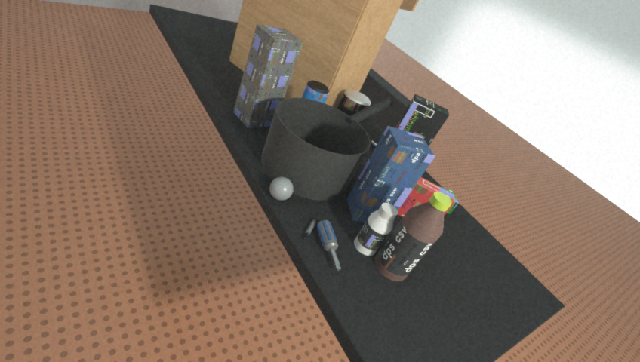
I wonder if the pot at pixel (322, 132) is further away from the camera than the spot at pixel (298, 145). True or false?
Answer:
true
I wonder if the screwdriver at pixel (328, 240) is further away from the camera than the box at pixel (266, 75). True or false?
Answer:
false
I wonder if the spot at pixel (111, 287) is further away from the camera than the spot at pixel (355, 230). True or false?
Answer:
true
I wonder if the spot at pixel (282, 90) is further away from the camera than the spot at pixel (127, 62). True or false?
Answer:
false
I wonder if the spot at pixel (7, 309) is further away from the camera than the spot at pixel (322, 197). True or false?
Answer:
true
